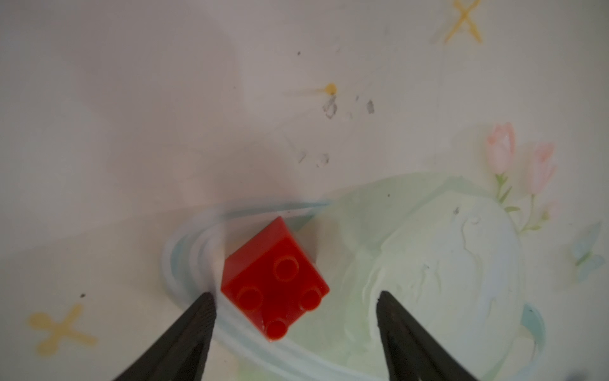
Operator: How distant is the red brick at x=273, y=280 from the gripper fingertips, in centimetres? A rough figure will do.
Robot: Roughly 2 cm
